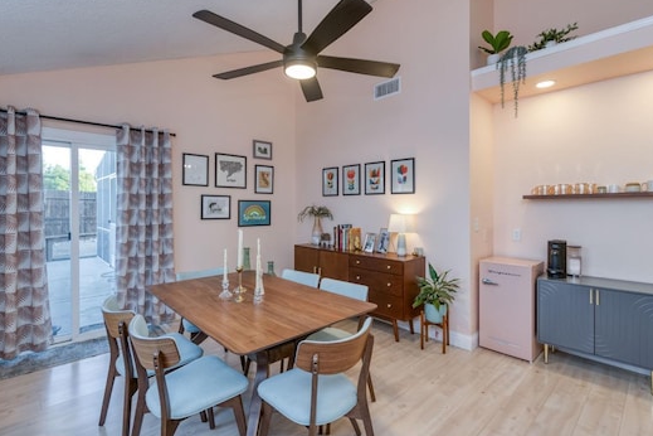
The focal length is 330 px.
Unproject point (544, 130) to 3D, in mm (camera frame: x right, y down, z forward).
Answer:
(2191, -881, 3188)

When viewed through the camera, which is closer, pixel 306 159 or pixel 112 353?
pixel 112 353

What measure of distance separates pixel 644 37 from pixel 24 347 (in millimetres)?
5694

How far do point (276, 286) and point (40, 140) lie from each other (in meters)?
2.63

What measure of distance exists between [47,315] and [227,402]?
2.55 meters

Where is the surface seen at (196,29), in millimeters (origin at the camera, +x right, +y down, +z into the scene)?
(-1117, -1639, 2850)

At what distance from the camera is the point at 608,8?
2.77 m

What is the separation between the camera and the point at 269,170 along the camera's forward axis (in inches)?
194

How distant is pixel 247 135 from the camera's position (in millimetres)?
4652

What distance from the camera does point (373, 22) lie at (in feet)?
13.5

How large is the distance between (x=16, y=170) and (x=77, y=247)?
35.1 inches

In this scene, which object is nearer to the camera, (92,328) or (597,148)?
(597,148)

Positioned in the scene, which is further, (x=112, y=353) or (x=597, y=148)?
(x=597, y=148)

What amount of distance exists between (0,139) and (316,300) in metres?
3.16

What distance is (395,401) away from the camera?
7.94ft

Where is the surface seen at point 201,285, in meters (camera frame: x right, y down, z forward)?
(-0.99, 0.54, 2.69)

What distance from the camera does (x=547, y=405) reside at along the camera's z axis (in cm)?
233

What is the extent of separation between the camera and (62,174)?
11.2 ft

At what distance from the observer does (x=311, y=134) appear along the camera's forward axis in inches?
195

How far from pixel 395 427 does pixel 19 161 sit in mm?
3830

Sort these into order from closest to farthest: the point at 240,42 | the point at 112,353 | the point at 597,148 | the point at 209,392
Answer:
the point at 209,392
the point at 112,353
the point at 597,148
the point at 240,42

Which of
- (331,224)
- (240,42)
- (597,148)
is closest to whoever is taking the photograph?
(597,148)

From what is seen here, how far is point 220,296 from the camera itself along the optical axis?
2.34 meters
